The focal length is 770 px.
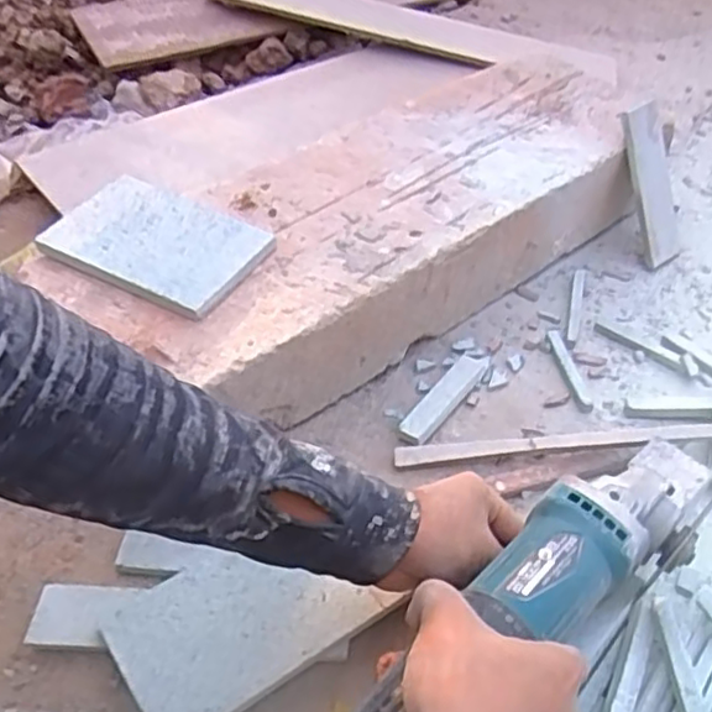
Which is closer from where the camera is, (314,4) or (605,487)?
(605,487)

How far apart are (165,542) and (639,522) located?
1.063 ft

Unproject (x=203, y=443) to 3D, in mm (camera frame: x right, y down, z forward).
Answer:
(-70, 41, 367)

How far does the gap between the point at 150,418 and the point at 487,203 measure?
41.0cm

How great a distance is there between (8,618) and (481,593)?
1.084ft

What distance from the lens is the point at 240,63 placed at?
1080mm

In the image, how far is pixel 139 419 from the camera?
1.154ft

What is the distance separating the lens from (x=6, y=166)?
86.7 centimetres

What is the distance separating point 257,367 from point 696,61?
0.915 m

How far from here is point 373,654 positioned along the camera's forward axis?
491mm

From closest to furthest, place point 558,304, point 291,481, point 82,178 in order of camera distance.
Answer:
point 291,481, point 558,304, point 82,178

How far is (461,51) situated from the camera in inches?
40.49

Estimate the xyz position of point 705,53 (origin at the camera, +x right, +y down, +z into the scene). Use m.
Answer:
(0.528, -0.457, 1.133)

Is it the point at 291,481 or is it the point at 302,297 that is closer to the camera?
the point at 291,481

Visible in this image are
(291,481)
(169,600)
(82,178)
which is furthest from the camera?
(82,178)

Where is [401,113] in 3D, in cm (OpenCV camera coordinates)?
(4.7, -24.3, 78.3)

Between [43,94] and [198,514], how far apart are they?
760 millimetres

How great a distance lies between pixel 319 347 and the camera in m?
0.582

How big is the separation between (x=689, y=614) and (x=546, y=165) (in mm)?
415

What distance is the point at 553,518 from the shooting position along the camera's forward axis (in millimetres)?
414

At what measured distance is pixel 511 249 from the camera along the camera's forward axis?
2.270 feet

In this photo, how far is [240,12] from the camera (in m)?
1.062
